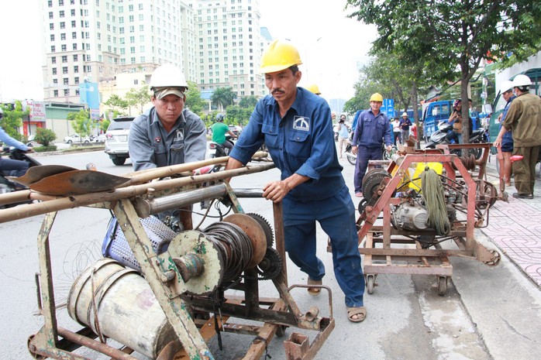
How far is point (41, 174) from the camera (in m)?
1.71
